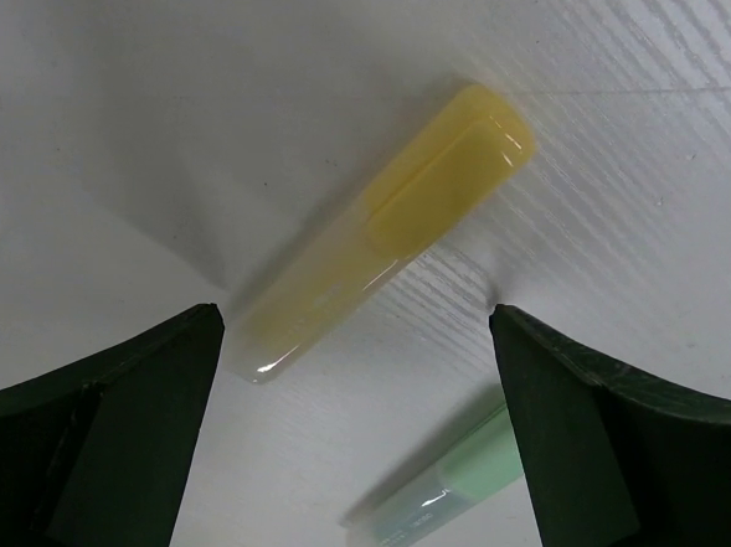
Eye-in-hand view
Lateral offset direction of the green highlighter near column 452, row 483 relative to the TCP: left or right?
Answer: right
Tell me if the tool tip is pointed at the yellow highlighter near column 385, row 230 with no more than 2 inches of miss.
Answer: yes
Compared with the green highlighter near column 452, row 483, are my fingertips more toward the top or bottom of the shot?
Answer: top
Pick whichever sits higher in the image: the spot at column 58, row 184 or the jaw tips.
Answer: the spot at column 58, row 184
